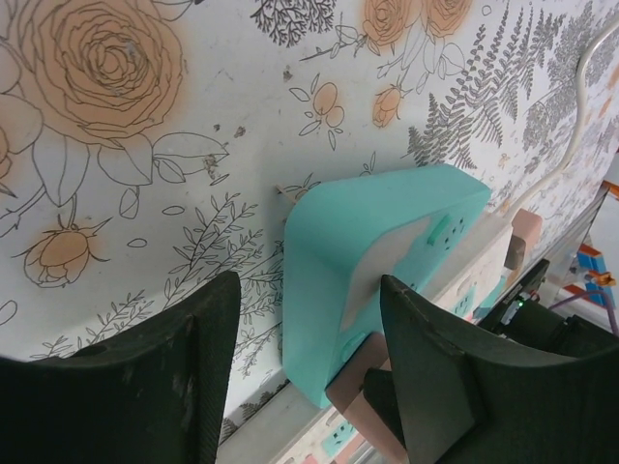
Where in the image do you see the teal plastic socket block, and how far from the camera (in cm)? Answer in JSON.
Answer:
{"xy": [387, 232], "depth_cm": 12.5}

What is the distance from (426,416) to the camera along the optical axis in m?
0.087

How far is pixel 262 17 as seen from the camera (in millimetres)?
116

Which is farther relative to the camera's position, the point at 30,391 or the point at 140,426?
the point at 140,426

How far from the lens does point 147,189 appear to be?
118mm

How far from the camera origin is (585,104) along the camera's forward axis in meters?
0.341

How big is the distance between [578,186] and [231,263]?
0.522m

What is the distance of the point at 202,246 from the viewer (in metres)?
0.142

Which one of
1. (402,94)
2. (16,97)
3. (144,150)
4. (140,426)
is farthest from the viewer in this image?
(402,94)

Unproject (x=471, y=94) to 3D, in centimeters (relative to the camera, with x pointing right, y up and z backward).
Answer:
(9.5, 7.9, -21.5)

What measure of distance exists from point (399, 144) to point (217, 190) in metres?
0.103

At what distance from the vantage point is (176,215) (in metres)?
0.129

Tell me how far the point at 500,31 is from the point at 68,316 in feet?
0.798

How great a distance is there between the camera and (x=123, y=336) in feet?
0.277

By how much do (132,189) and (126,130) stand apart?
1.8cm

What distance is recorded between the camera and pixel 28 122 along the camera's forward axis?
9.0 cm

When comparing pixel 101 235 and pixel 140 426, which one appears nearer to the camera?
pixel 140 426

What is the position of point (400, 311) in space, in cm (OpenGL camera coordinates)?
(2.8, -2.3, -11.1)
